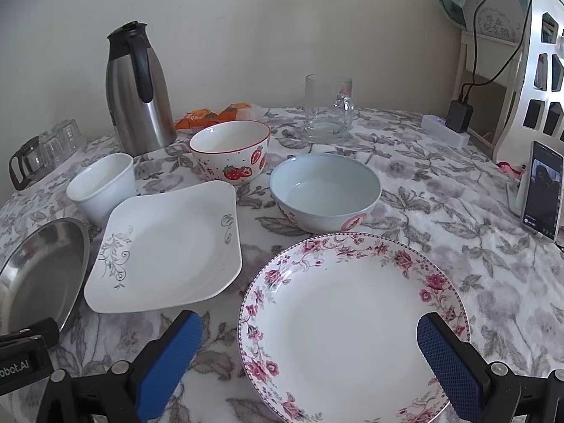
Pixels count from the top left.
Q1. To get to the white bowl near 324,193 in this view, which way must the strawberry-print bowl near 219,145 slide, left or right?
(A) left
(B) right
A1. (B) right

Q2. Should the strawberry-print bowl near 219,145 go down or up in the frame in order to reach the square white plate near 170,248?
(A) down
(B) up
A2. (A) down

Q3. Looking at the gripper camera image, is the white bowl near 324,193 wider than 7cm?
(A) Yes
(B) No
A3. (A) Yes

